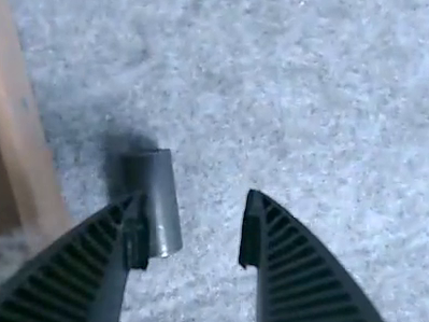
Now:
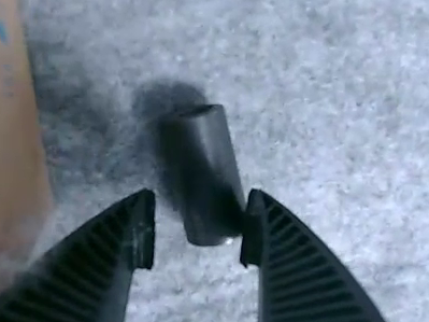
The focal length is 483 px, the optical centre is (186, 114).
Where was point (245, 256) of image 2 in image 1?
on the gripper
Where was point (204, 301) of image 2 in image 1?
hidden
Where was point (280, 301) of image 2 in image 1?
on the gripper
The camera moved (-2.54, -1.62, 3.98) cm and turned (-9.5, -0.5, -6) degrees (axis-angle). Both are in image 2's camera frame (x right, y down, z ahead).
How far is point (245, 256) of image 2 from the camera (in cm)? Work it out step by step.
Match in image 1: it moves with the camera, so can't triangulate
Depth by eye ≈ 11.8 cm
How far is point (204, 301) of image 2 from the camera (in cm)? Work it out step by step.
Match in image 1: hidden, so can't triangulate
Depth by eye ≈ 15.6 cm
